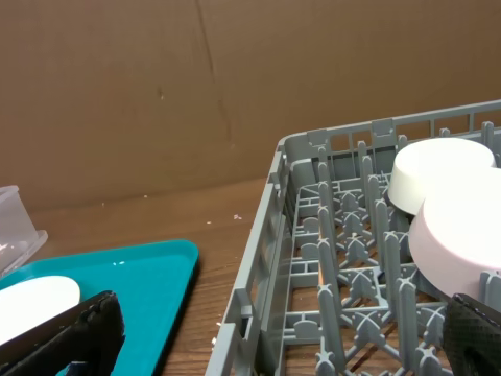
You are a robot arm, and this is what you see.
1. How far must I translate sideways so my jaws align with the teal tray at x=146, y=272 in m? Tell me briefly.
Just about 0.179 meters to the left.
2. How far in the gripper's pointing direction does the teal tray lie beyond the fingertips in m? Tell me briefly.
Something like 0.283 meters.
